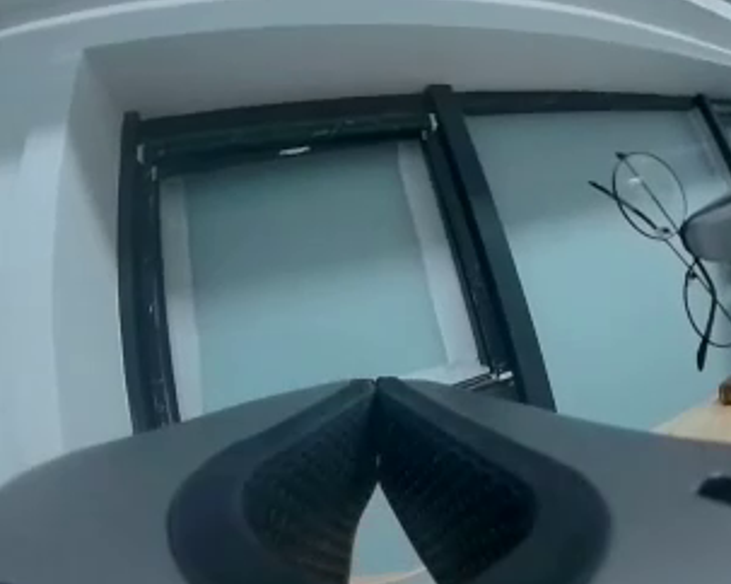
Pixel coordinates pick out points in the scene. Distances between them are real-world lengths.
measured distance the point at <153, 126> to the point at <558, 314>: 129 cm.
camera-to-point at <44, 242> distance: 49 cm.
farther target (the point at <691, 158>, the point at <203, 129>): The point at <691, 158>.
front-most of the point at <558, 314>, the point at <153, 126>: The point at <153, 126>.
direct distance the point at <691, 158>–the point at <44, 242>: 236 cm.
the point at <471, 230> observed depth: 94 cm.
